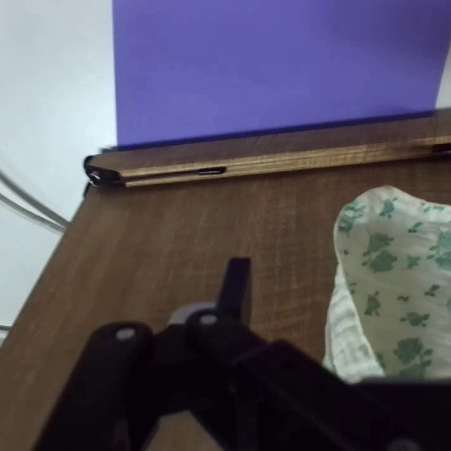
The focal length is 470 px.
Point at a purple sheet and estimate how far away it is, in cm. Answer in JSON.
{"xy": [239, 62], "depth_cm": 36.6}
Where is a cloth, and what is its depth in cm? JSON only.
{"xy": [425, 251], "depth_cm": 26.2}
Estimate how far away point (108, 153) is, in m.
0.388
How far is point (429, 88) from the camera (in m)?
0.361
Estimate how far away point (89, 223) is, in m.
0.351
